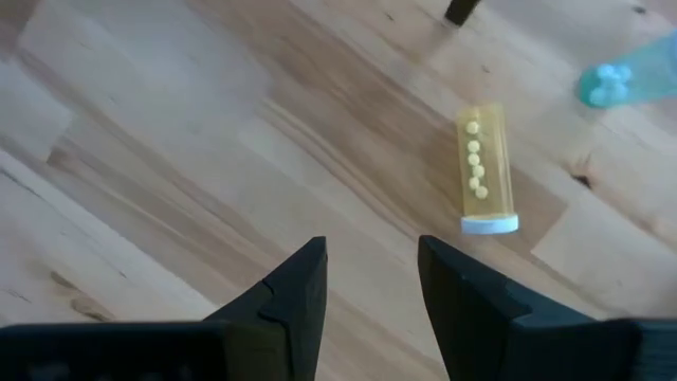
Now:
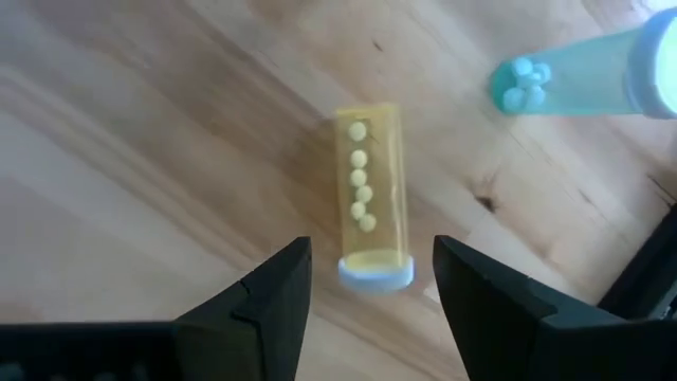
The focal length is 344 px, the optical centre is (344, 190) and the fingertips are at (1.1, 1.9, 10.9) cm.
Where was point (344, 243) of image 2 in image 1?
[465, 207]
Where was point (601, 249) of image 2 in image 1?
out of view
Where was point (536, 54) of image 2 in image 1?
[617, 60]
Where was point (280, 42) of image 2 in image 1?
[419, 73]
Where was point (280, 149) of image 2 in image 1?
[419, 144]
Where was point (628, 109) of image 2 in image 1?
out of view
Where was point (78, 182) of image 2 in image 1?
[302, 165]
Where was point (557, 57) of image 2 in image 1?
[635, 57]
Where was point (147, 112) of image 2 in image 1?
[340, 123]
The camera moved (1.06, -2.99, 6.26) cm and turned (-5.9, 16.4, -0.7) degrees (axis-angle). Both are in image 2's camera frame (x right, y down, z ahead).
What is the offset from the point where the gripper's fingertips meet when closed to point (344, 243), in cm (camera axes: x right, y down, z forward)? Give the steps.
In image 1: (465, 207)
Lens distortion: small
Without the rotation = (465, 207) rotated by (5.9, -16.4, 0.7) degrees = (362, 172)
Disparity in y = 172 - 243 = -71 px
Pixels from centre = 172 - 190 = -18 px
Depth = (focal length * move down - pixels from centre * move ahead) / disparity = (344 * (-2.99) - (-18) * 6.26) / (-71) = (-1028.56 - (-112.68)) / (-71) = -915.88 / (-71) = 12.9 cm
Right of the camera = (x - centre x) * depth / focal length = (344 - 344) * 12.9 / 344 = 0.0 cm
Down from the camera = (y - centre y) * depth / focal length = (243 - 190) * 12.9 / 344 = 2.0 cm
From the fingertips = (right, down, depth) - fingertips = (0.0, 2.0, 12.9) - (1.1, 1.9, 10.9) = (-1.1, 0.1, 2.0) cm
Between the fingers? no
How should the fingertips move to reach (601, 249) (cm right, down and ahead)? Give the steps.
In image 1: out of view, so can't triangulate
Depth by eye ~ 16.8 cm
Right of the camera = (x - centre x) * depth / focal length = (601 - 344) * 16.8 / 344 = 12.6 cm
Down from the camera = (y - centre y) * depth / focal length = (249 - 190) * 16.8 / 344 = 2.9 cm
From the fingertips = (right, down, depth) - fingertips = (12.6, 2.9, 16.8) - (1.1, 1.9, 10.9) = (11.5, 1.0, 5.9) cm
Between the fingers? no
